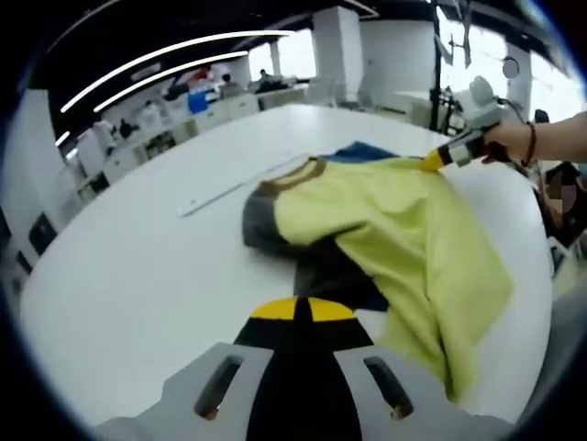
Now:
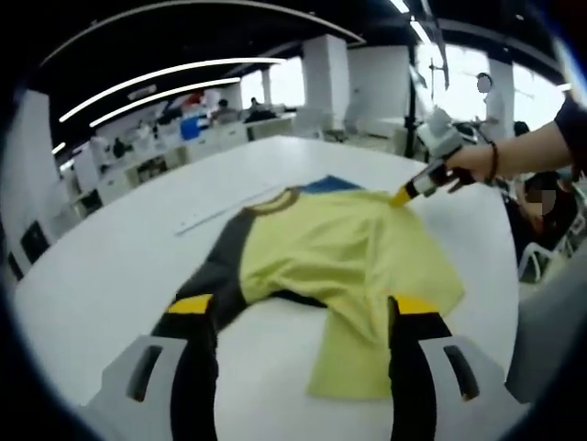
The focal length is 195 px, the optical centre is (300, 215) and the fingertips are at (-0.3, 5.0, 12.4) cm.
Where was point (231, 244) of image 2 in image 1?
[257, 224]
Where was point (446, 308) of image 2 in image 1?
[497, 310]
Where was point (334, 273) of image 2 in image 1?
[383, 253]
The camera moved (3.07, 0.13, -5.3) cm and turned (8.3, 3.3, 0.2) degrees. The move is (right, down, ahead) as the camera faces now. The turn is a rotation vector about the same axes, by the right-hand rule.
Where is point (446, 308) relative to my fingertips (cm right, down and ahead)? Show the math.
Match in image 1: (497, 310)
Lens distortion: too large to triangulate
Depth ≈ 16.3 cm
Right of the camera ≈ 17.2 cm
Down from the camera ≈ 10.9 cm
Offset = (right, down, depth) − fingertips = (17.2, 10.9, 16.3) − (-0.3, 5.0, 12.4) = (17.5, 5.9, 3.9) cm
Would closing now pinch that exact spot? no
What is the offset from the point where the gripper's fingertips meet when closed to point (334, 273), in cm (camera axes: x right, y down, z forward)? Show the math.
Match in image 1: (383, 253)
Lens distortion: too large to triangulate
Depth ≈ 21.2 cm
Right of the camera ≈ 3.8 cm
Down from the camera ≈ 6.5 cm
Offset = (right, down, depth) − fingertips = (3.8, 6.5, 21.2) − (-0.3, 5.0, 12.4) = (4.1, 1.5, 8.8) cm
Would closing now pinch that exact spot? no
